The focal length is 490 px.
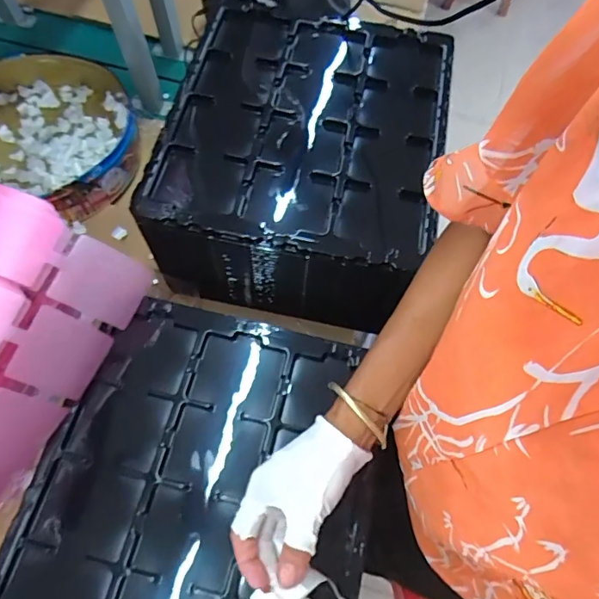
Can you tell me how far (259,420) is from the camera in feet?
1.760

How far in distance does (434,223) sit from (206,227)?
9.82 inches

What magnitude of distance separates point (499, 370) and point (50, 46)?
97.1cm

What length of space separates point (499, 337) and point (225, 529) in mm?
349

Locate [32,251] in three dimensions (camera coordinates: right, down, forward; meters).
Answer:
(-0.257, -0.047, 0.473)

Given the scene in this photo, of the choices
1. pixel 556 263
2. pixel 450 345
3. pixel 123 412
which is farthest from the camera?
pixel 123 412

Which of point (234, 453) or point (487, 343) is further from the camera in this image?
point (234, 453)

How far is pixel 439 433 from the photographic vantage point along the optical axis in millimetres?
363

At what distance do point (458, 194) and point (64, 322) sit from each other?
1.256 ft

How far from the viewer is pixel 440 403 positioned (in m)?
0.359

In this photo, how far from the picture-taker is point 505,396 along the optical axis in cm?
28.2

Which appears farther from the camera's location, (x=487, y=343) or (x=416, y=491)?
(x=416, y=491)

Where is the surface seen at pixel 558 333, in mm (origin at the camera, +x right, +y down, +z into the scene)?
(133, 17, 250)

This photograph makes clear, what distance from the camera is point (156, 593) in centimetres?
47.3

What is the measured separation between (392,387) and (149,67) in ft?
2.291

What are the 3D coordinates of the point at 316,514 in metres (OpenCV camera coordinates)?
(0.013, 0.165, 0.387)

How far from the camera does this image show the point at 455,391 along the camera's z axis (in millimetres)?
336

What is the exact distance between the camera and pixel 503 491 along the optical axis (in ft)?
0.942

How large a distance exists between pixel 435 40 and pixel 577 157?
46.3 centimetres

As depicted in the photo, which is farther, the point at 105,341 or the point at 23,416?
the point at 105,341

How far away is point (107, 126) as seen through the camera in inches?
31.38

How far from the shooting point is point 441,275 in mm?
425

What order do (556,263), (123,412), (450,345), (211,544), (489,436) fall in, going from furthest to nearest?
(123,412) > (211,544) > (450,345) > (489,436) > (556,263)
